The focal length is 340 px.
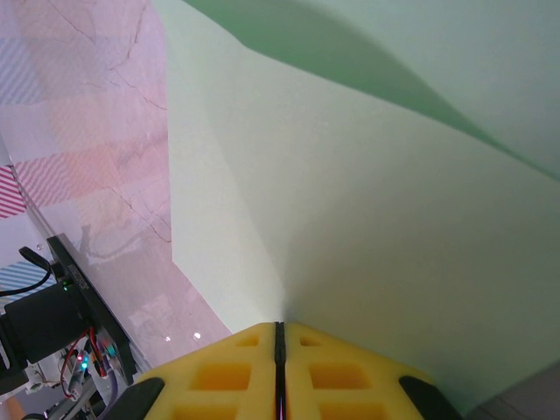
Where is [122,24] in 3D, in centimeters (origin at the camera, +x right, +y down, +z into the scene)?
(-4.5, -5.6, 10.1)

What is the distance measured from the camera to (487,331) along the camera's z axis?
0.05 meters

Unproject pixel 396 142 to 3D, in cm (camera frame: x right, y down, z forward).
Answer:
(1.8, -1.0, 5.2)

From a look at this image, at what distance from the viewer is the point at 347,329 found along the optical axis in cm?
7.5

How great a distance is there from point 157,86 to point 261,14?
4.9cm

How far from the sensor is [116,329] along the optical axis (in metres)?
0.30

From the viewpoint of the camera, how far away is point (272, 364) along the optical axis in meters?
0.07

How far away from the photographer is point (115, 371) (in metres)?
0.33

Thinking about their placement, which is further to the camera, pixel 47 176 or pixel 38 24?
pixel 47 176

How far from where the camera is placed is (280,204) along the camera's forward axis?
0.253 feet

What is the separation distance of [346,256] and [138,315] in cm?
19.7

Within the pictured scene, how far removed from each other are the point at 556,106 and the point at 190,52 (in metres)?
0.07

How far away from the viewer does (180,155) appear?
0.10 m

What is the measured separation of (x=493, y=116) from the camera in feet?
0.14

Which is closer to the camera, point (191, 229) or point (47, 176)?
point (191, 229)

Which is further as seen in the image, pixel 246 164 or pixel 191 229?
pixel 191 229

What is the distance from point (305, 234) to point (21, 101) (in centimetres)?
29.4

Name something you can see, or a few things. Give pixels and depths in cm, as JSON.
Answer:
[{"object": "paper", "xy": [350, 201], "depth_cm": 6.2}]
